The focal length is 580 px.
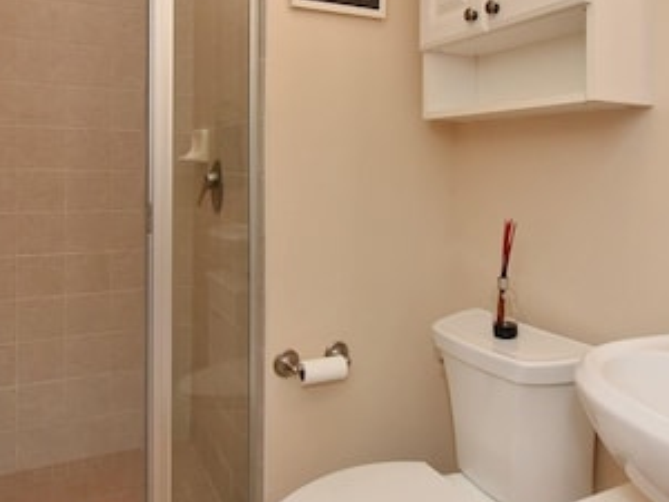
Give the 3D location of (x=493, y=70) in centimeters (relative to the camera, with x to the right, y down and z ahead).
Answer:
(45, -51, 157)

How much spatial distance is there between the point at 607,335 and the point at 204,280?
1052 millimetres

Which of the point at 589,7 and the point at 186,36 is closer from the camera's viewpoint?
the point at 589,7

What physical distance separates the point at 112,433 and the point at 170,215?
124 cm

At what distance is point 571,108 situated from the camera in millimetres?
1206

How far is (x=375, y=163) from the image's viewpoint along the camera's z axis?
1.67 m

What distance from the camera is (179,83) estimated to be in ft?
5.09

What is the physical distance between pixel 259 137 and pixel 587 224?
2.83ft

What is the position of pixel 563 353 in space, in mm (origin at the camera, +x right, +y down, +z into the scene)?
(507, 218, 1292)

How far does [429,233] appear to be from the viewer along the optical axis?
1768 millimetres

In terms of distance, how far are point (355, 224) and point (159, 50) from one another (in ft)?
2.32

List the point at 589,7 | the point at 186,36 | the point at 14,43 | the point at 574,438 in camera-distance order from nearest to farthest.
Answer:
the point at 589,7 < the point at 574,438 < the point at 186,36 < the point at 14,43

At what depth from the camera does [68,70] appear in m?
2.24

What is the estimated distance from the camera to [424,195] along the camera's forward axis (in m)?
1.74

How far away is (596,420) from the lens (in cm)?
81

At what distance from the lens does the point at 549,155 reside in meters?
1.43

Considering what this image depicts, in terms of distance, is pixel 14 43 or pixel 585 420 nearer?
pixel 585 420

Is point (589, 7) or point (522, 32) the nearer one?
point (589, 7)

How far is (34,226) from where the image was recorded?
2.29 metres

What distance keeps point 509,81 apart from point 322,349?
894 millimetres

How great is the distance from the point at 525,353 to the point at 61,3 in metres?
2.07

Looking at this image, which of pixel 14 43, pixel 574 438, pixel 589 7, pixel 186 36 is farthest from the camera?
pixel 14 43

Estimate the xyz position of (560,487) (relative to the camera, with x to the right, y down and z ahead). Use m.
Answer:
(0.49, 0.50, 1.30)
